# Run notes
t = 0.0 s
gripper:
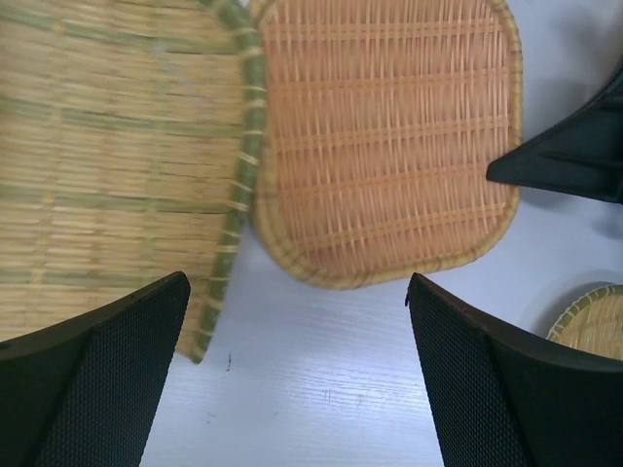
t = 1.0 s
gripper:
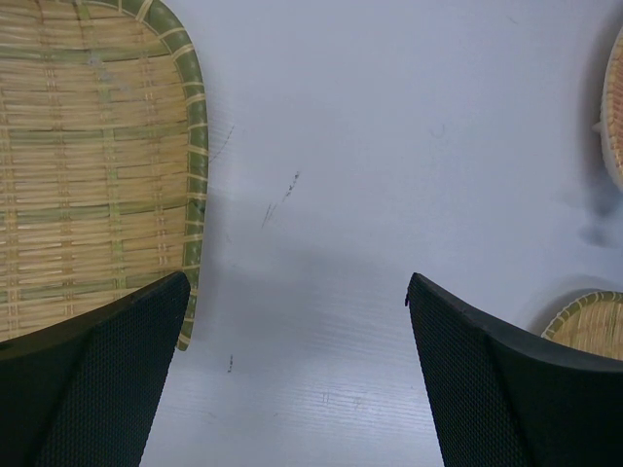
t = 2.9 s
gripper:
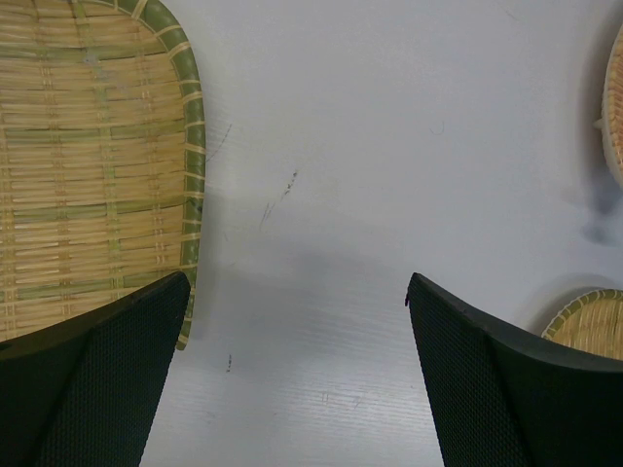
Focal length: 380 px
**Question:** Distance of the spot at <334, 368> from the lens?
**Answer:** Maybe 28.2 cm.

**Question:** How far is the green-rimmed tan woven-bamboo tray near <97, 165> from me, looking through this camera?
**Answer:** 21.9 cm or so.

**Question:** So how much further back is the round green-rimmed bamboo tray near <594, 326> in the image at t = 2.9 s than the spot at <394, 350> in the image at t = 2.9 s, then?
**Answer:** The round green-rimmed bamboo tray near <594, 326> in the image at t = 2.9 s sits 4.5 cm further back.

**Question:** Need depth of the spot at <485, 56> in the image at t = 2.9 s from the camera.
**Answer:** About 30.9 cm from the camera.

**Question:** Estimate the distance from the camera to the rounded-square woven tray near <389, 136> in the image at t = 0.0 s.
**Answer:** It's 25.7 cm away.

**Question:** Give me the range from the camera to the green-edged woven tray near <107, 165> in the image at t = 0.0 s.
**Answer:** That's 21.0 cm.

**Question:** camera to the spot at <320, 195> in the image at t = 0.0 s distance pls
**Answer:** Roughly 24.0 cm.

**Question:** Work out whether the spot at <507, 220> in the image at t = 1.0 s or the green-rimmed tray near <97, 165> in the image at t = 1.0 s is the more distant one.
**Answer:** The spot at <507, 220> in the image at t = 1.0 s is more distant.

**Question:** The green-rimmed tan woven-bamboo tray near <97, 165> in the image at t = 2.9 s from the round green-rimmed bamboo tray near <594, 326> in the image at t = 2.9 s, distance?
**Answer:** Straight line: 41.5 cm.

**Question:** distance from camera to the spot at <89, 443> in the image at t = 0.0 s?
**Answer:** Roughly 8.4 cm.

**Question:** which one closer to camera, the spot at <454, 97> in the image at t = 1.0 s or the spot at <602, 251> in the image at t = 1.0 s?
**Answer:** The spot at <454, 97> in the image at t = 1.0 s, I think.

